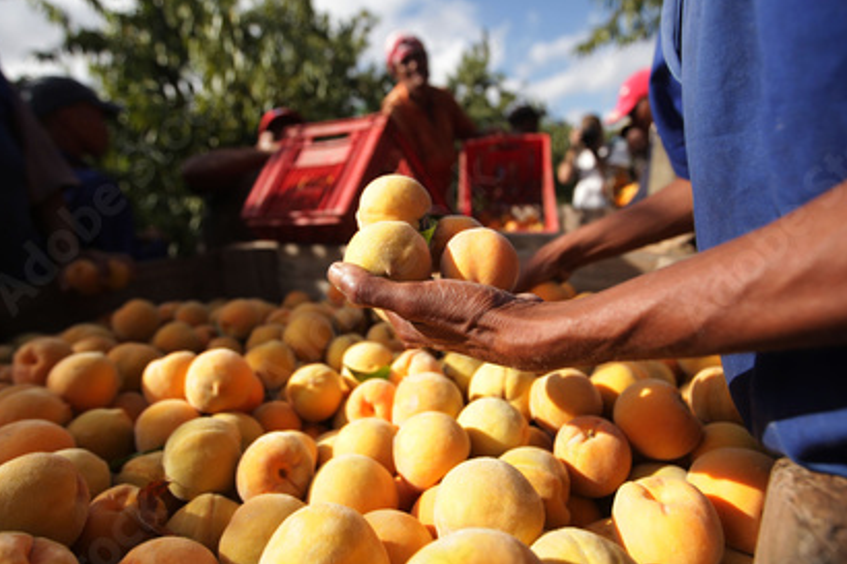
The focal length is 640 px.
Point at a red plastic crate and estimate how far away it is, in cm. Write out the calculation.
Position in the image: (327, 178)
Edges: (248, 226), (399, 135)
Size in pixels = sqrt((399 - 248)**2 + (226 - 135)**2) = 176 px
Actual size ~ 45.0 cm
Distance = focal length * actual size / size in pixels = 640 * 45.0 / 176 = 163.6 cm
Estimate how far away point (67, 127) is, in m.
2.13
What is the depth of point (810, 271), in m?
0.47
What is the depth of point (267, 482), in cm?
76.8
